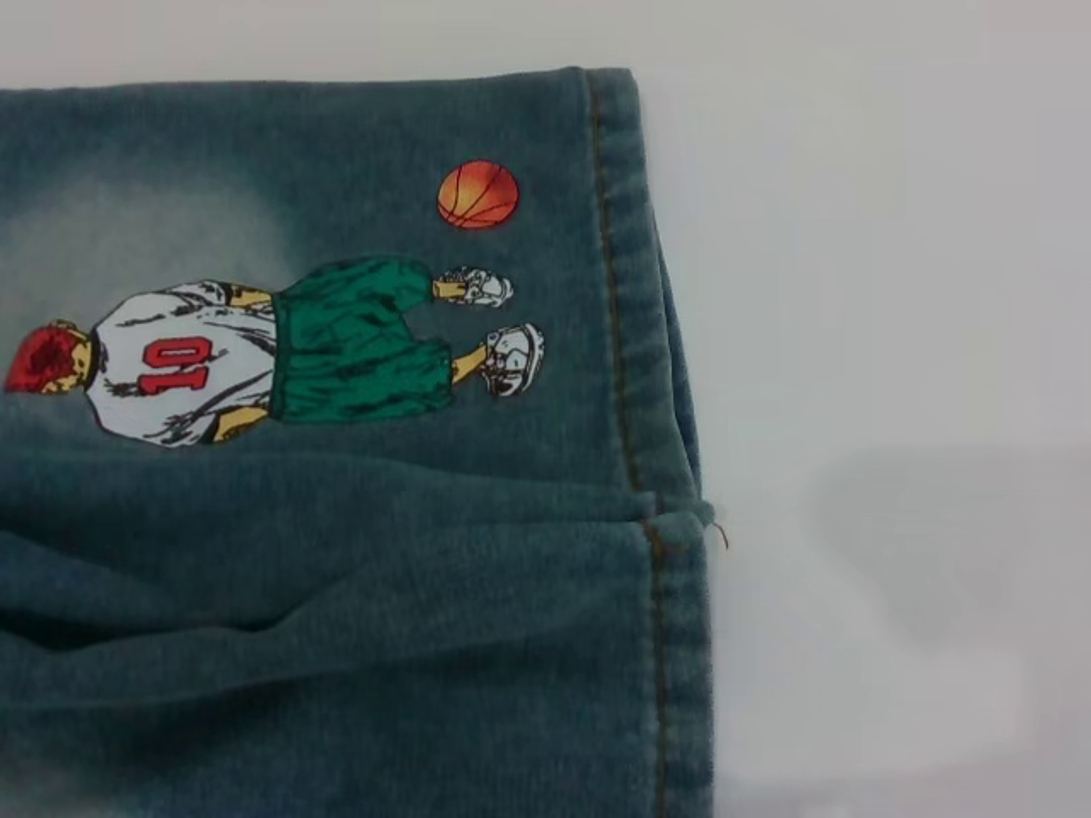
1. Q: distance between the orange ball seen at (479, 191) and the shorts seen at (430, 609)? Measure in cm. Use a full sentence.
The Euclidean distance from the orange ball seen at (479, 191) to the shorts seen at (430, 609) measures 14.2 centimetres.
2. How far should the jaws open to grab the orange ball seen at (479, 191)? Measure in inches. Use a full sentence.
For the orange ball seen at (479, 191), the width is 1.0 inches.
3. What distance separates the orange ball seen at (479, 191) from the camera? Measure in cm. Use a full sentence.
The orange ball seen at (479, 191) sits 33.9 centimetres from the camera.
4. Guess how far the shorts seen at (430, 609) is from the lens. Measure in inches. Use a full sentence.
Along the camera's viewing axis, the shorts seen at (430, 609) is 10.5 inches out.
